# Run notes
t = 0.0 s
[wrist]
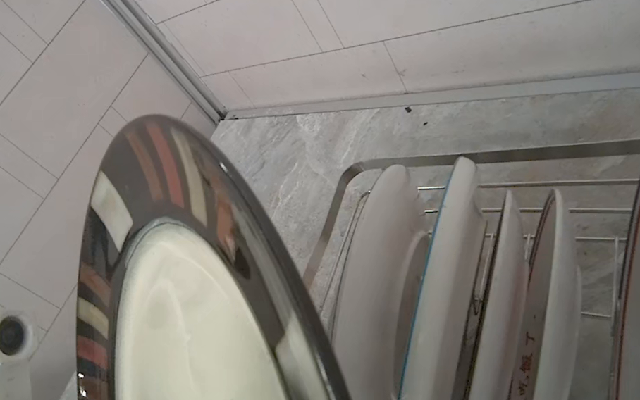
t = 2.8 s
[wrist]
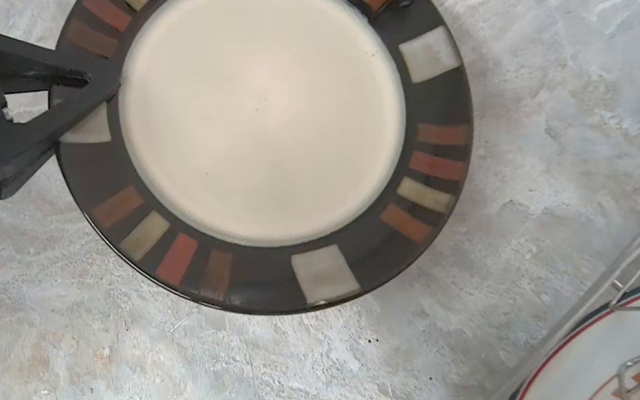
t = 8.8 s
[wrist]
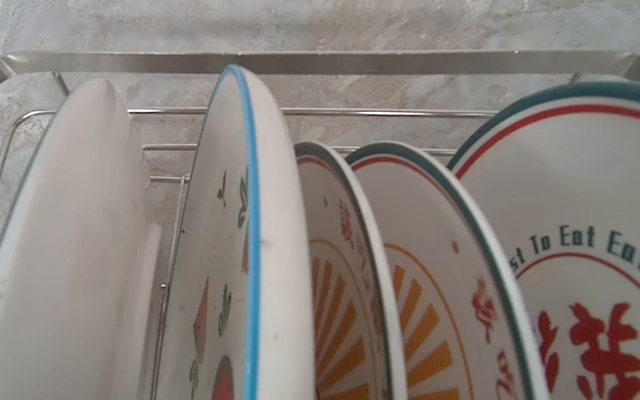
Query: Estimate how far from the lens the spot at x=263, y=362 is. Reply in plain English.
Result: The distance from the camera to the spot at x=263, y=362 is 73mm.
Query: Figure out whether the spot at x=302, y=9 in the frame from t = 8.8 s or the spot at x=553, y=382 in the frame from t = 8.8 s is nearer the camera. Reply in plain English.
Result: Of the two, the spot at x=553, y=382 in the frame from t = 8.8 s and the spot at x=302, y=9 in the frame from t = 8.8 s, the one nearest the camera is the spot at x=553, y=382 in the frame from t = 8.8 s.
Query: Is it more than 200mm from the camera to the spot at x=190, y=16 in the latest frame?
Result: yes
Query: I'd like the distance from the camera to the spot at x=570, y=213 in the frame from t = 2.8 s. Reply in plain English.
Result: In camera coordinates, the spot at x=570, y=213 in the frame from t = 2.8 s has a depth of 342mm.
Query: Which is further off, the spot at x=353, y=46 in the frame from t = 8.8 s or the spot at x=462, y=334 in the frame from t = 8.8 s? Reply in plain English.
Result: Of the spot at x=353, y=46 in the frame from t = 8.8 s and the spot at x=462, y=334 in the frame from t = 8.8 s, the more distant from the viewpoint is the spot at x=353, y=46 in the frame from t = 8.8 s.
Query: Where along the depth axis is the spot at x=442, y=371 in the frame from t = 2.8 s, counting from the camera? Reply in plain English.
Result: From the lens, the spot at x=442, y=371 in the frame from t = 2.8 s is about 300mm away.
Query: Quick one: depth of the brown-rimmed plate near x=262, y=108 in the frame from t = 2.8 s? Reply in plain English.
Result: The camera's distance to the brown-rimmed plate near x=262, y=108 in the frame from t = 2.8 s comes out to 259mm.
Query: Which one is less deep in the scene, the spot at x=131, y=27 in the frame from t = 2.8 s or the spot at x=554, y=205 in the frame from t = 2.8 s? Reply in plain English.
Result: The nearer to the camera, of the spot at x=131, y=27 in the frame from t = 2.8 s and the spot at x=554, y=205 in the frame from t = 2.8 s, is the spot at x=131, y=27 in the frame from t = 2.8 s.
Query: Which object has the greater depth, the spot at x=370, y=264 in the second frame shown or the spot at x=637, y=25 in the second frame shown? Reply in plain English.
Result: Between the spot at x=637, y=25 in the second frame shown and the spot at x=370, y=264 in the second frame shown, the one that lies farther from the camera is the spot at x=637, y=25 in the second frame shown.
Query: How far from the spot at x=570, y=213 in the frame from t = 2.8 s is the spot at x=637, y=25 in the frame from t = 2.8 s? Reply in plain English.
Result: The direct distance between the spot at x=637, y=25 in the frame from t = 2.8 s and the spot at x=570, y=213 in the frame from t = 2.8 s works out to 162mm.
